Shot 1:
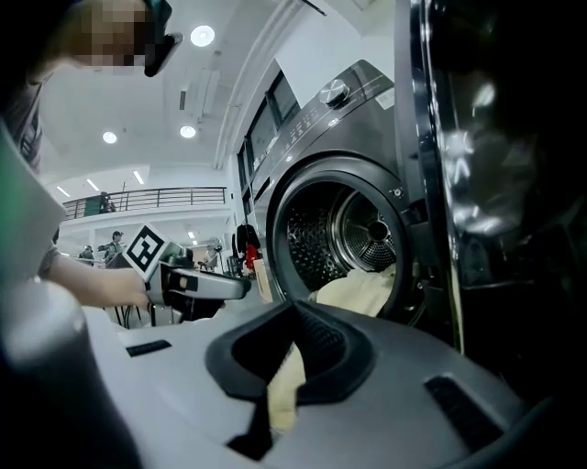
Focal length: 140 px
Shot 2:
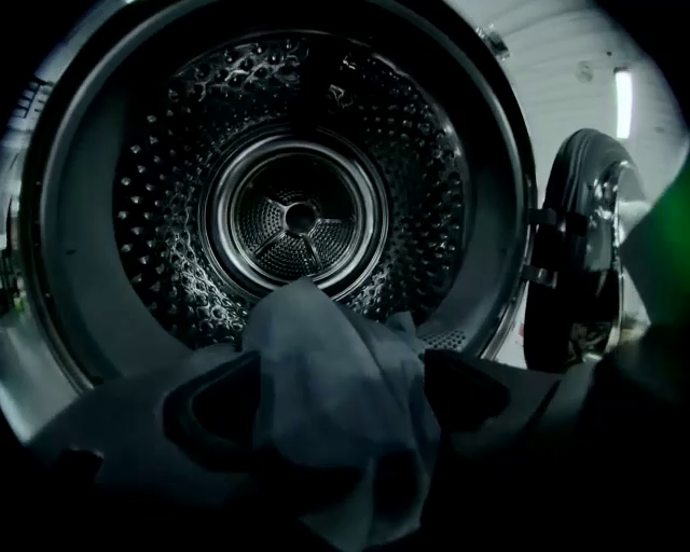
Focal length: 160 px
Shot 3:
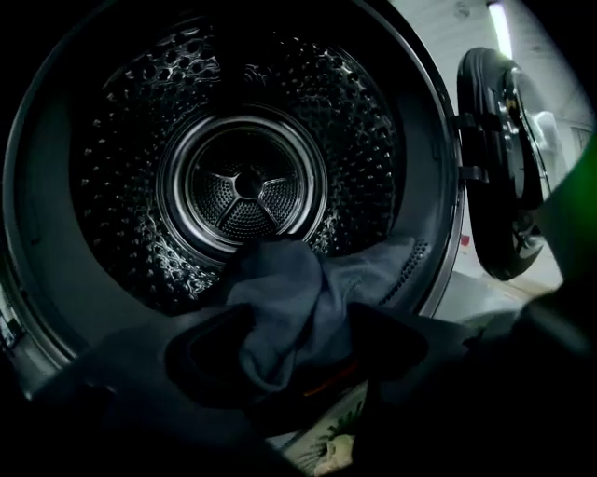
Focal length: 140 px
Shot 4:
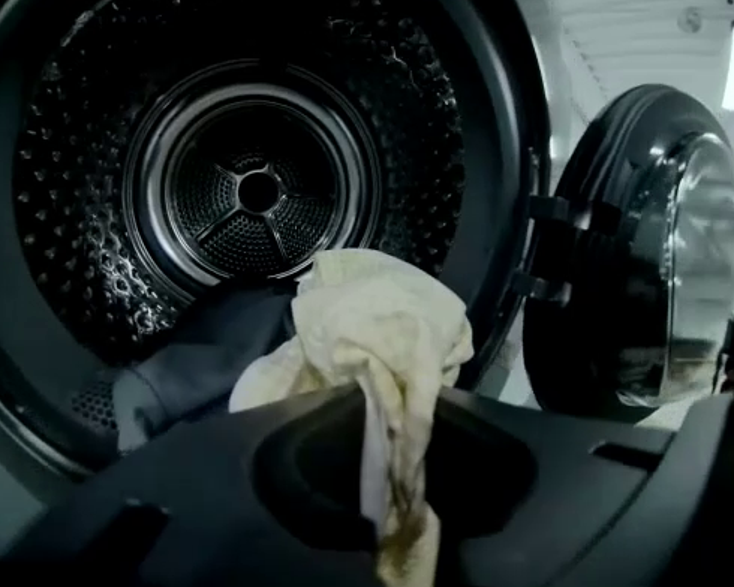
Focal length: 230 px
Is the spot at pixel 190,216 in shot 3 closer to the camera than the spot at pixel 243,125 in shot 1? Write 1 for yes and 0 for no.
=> 1
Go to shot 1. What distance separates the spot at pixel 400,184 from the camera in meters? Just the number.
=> 0.16
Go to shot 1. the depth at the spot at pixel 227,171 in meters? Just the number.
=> 5.15
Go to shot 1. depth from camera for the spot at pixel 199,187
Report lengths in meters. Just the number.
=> 4.84
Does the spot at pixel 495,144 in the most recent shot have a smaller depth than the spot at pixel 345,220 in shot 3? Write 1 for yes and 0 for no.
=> 1
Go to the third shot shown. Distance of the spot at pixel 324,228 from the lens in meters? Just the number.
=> 0.54
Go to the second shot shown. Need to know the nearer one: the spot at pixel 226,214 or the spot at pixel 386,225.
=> spot at pixel 226,214
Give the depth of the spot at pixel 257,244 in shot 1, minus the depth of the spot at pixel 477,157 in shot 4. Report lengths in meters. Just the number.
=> 3.29
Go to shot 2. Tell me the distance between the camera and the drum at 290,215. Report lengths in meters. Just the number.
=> 0.47
